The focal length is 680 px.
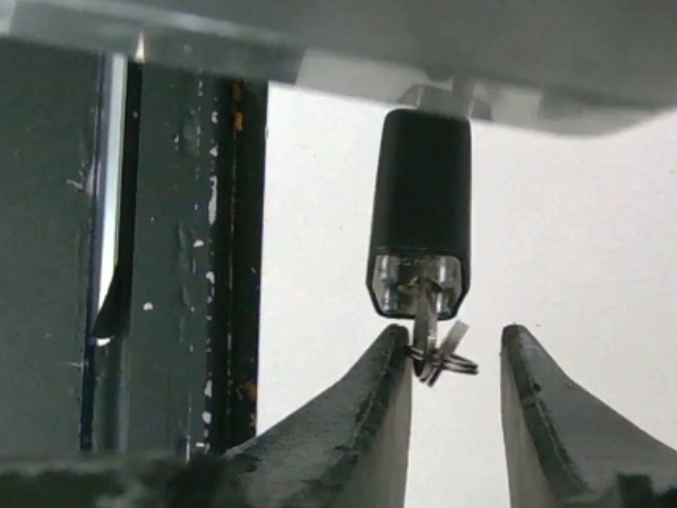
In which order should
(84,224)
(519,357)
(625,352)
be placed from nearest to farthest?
(519,357) < (625,352) < (84,224)

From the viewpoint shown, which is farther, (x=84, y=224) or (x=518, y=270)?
(x=84, y=224)

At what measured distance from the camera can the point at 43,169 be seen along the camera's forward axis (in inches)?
14.55

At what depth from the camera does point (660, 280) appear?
30.5 cm

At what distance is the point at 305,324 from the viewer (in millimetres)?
338

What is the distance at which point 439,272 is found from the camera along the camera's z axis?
0.12 metres

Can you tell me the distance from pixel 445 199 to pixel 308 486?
69mm

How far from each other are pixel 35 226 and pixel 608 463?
0.35 m

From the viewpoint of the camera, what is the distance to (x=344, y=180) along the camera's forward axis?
344 mm

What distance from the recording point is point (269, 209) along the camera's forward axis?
1.148 ft

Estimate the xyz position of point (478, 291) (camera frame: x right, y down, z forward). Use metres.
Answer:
(0.068, 0.018, 0.322)

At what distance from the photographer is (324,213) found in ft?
1.13

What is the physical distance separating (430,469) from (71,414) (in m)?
0.17

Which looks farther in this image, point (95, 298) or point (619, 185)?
point (95, 298)

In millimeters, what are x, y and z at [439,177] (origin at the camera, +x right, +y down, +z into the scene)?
(19, -14, 126)

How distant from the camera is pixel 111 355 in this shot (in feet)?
1.15

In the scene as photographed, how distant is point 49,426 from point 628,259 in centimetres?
28.8
